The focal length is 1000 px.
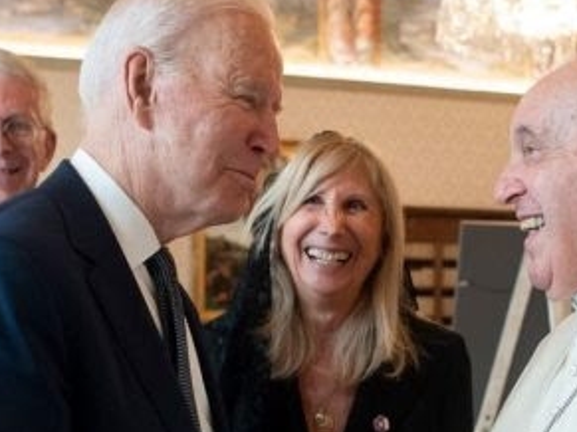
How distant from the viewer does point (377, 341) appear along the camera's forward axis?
106 inches

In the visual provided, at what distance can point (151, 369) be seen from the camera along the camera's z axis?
1465 millimetres

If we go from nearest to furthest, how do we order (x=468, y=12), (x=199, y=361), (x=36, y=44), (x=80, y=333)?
(x=80, y=333) < (x=199, y=361) < (x=468, y=12) < (x=36, y=44)

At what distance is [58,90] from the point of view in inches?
463

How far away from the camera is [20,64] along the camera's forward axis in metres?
2.87

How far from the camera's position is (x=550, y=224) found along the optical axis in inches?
80.8

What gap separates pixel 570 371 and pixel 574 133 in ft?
1.88

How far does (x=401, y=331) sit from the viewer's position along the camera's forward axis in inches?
109

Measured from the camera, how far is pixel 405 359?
2677 mm

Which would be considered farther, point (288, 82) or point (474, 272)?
point (288, 82)

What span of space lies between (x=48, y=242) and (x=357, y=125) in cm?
1142

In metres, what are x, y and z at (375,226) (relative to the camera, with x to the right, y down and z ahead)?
(0.24, 0.03, 2.74)

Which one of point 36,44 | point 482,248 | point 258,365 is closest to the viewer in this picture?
point 258,365

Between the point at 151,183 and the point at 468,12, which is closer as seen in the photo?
the point at 151,183

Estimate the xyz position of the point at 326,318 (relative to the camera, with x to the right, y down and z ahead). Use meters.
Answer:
(0.10, 0.28, 2.76)

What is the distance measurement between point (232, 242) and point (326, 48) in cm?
272

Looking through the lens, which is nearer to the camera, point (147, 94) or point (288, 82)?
point (147, 94)

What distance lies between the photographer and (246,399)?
101 inches

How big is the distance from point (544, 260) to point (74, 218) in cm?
107

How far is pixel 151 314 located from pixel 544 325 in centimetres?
393

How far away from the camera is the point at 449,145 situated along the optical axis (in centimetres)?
1308

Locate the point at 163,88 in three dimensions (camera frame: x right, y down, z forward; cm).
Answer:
(-19, -19, 155)

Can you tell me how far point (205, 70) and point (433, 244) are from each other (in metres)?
11.4
